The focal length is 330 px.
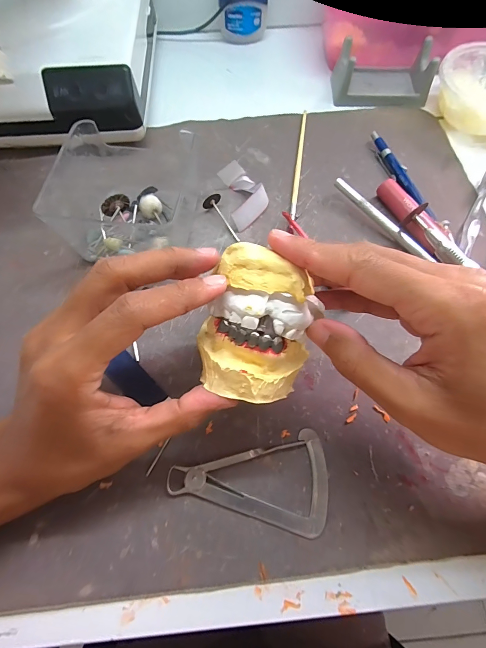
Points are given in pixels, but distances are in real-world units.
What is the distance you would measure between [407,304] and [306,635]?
0.395 metres

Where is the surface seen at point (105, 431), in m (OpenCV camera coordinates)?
(-0.067, 0.052, 0.159)

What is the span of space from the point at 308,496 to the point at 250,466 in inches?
1.58

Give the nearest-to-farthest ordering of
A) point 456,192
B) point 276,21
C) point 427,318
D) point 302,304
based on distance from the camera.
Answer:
point 427,318
point 302,304
point 456,192
point 276,21

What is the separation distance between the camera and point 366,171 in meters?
0.315

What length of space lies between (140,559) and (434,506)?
0.594ft

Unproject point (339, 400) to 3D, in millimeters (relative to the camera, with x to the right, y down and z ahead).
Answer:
(67, 54, 228)

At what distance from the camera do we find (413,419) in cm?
14.3

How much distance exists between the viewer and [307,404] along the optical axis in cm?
22.7

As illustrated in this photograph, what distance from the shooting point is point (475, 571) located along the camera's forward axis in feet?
0.623

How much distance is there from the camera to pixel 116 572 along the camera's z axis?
18.9 cm

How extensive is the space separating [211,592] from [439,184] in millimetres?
372

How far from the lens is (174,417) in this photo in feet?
0.536

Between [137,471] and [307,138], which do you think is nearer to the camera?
[137,471]

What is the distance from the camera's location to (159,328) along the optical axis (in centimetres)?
25.0

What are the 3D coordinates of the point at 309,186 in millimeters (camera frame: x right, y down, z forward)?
(62, -128, 305)

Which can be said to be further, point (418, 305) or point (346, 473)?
point (346, 473)

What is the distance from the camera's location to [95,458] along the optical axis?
0.163 metres

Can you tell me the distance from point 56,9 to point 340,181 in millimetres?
309

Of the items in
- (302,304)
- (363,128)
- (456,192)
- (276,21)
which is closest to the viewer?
(302,304)

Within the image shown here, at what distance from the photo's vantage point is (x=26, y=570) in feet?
0.618

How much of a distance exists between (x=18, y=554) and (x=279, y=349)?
0.195m

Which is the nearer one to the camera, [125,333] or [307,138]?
[125,333]
